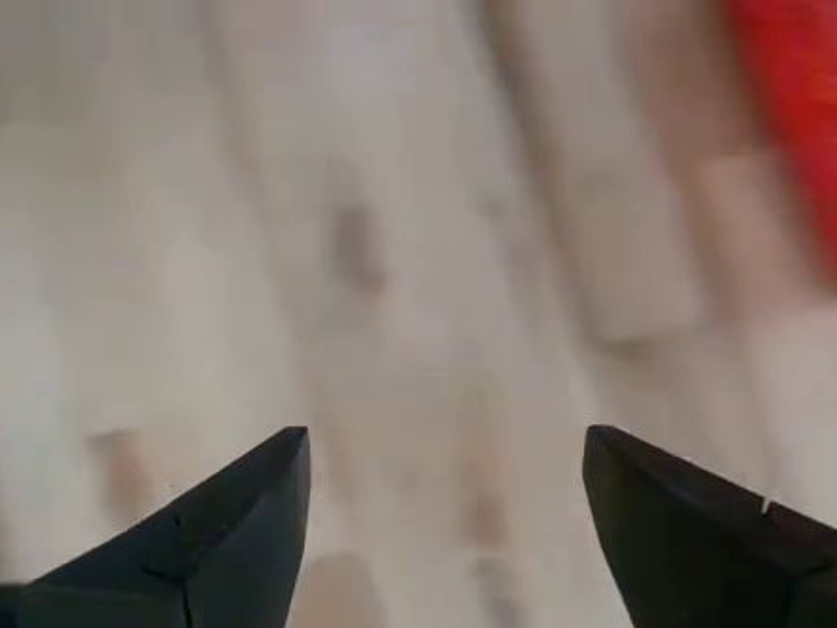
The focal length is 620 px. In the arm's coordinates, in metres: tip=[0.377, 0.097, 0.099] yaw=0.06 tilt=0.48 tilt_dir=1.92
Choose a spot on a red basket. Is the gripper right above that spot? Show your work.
Red basket: at (811, 39)
Spot straight below the gripper: (475, 423)
Offset right in the image ~ 0.102 m
Offset up in the image ~ 0.116 m
Image right, in the arm's axes = (cos(yaw), sin(yaw)) = (cos(0.06), sin(0.06)) = (0.998, 0.060)
Image up, in the arm's axes = (-sin(yaw), cos(yaw)) = (-0.060, 0.998)
Move = offset right * image right + offset up * image up = 0.102 * (0.998, 0.060) + 0.116 * (-0.060, 0.998) = (0.095, 0.122) m
New position = tip + move = (0.377, 0.097) + (0.095, 0.122) = (0.472, 0.219) m
Distance to move = sqrt(0.095**2 + 0.122**2) = 0.155 m
Lined up (within 0.02 m)? 0.155 >= 0.02, so no
